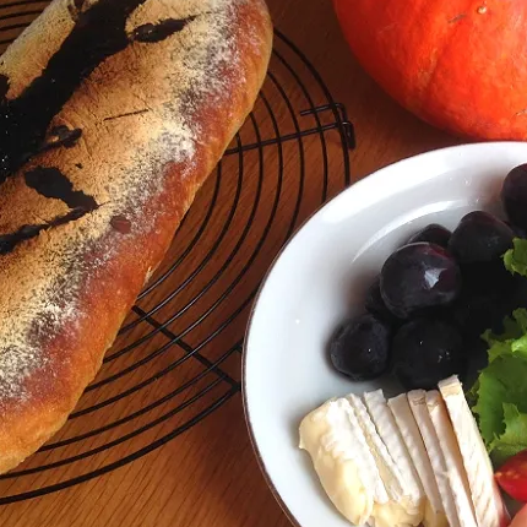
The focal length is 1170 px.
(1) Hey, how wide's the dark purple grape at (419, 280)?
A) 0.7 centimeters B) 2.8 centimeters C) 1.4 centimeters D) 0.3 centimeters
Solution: B
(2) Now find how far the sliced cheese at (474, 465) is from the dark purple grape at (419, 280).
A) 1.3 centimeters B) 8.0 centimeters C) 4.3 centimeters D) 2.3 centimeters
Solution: B
